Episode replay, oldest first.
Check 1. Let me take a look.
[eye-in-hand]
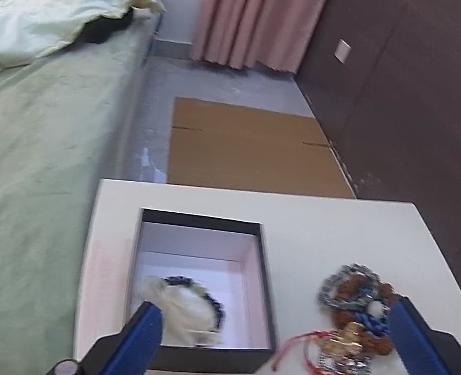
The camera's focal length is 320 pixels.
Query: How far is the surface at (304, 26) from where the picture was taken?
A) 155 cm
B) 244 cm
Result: A
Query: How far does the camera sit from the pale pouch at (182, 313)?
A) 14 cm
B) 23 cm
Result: B
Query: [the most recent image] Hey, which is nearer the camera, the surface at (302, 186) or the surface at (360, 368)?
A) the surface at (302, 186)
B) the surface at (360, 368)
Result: B
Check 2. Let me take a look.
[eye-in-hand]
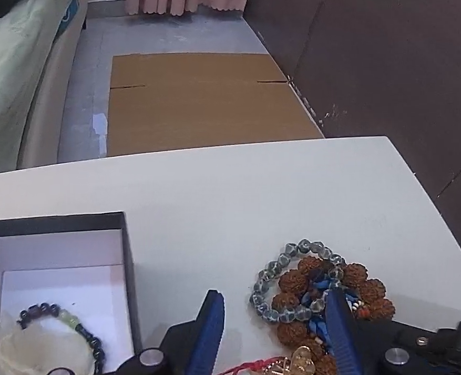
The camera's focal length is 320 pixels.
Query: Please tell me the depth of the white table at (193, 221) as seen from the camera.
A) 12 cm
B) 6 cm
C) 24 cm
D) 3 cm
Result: C
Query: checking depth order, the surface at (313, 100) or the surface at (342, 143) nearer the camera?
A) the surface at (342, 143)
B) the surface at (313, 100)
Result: A
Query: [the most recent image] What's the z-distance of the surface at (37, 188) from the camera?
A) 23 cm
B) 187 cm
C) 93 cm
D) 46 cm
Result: A
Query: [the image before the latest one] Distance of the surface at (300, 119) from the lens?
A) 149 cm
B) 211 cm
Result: A
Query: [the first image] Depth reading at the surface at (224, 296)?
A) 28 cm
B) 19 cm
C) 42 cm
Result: A
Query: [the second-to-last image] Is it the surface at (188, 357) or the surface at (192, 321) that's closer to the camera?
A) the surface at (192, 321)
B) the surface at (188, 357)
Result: B
